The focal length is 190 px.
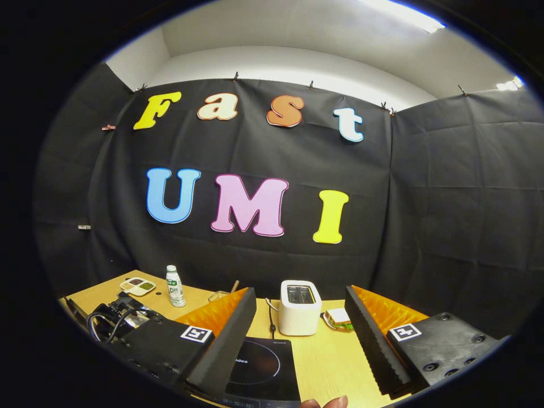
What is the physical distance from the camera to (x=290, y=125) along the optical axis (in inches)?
39.80

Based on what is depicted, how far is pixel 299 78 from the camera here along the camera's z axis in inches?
46.18

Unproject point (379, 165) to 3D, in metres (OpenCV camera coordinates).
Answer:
(0.682, -0.288, 1.000)

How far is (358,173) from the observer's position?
3.218ft

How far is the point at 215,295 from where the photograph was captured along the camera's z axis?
28.79 inches

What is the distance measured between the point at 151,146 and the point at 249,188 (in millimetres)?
689

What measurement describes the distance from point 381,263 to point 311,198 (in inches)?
24.66

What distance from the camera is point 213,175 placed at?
0.962 metres

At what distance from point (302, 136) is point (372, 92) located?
1027 mm

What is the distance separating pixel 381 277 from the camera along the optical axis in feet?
2.826

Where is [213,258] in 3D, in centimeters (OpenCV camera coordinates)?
(-32.5, 32.4, 91.2)

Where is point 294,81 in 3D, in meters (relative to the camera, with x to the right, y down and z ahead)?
(0.129, -1.122, 1.158)

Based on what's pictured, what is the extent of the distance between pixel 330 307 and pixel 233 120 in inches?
48.54

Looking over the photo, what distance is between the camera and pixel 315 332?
0.434 metres

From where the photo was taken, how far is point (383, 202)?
97.0cm

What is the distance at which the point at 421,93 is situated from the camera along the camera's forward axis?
122.7cm

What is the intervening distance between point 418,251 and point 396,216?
29.0 cm

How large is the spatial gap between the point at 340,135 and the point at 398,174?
47.5cm
